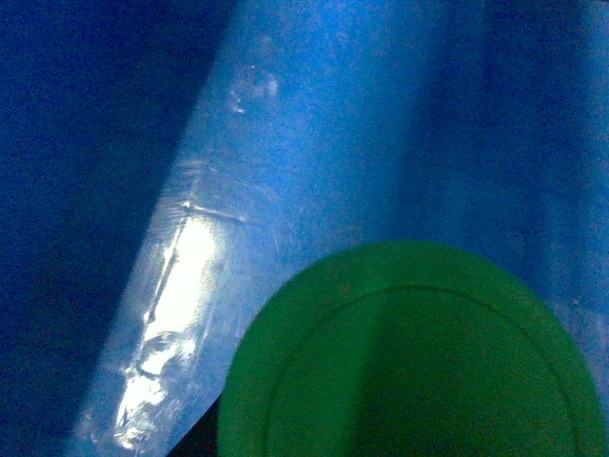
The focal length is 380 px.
How far is it from the spot at pixel 243,209 over to the spot at pixel 63,434? I need it in cm.
14.2 cm.

How far is it from the spot at pixel 463,30 over to the spot at pixel 469,97? I need it in cm.
5.3 cm.

How far is it from the spot at pixel 371,364 over to the spot at pixel 311,115? I need it in cm.
20.1 cm.

i need the depth for the spot at pixel 276,107
I need it in cm.
23.9 cm.

Tell me which of the spot at pixel 463,30 and the spot at pixel 243,209 is more distant from the lens.
The spot at pixel 463,30.

